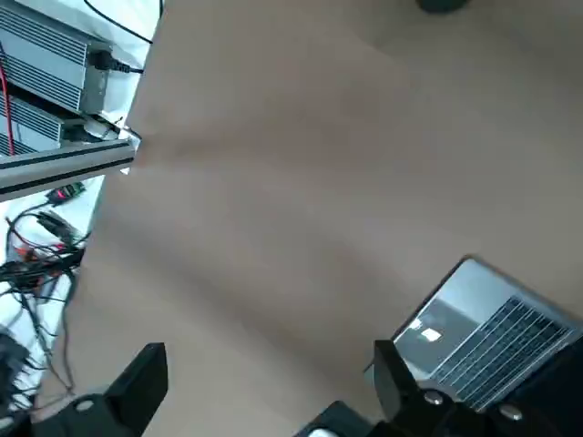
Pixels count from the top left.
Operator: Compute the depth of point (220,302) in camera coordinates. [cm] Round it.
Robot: 70 centimeters
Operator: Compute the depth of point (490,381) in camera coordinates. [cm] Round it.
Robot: 61 centimeters
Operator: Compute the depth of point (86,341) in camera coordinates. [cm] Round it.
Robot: 84 centimeters
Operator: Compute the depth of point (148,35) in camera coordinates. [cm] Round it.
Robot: 57 centimeters
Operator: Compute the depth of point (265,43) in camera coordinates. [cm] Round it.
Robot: 52 centimeters
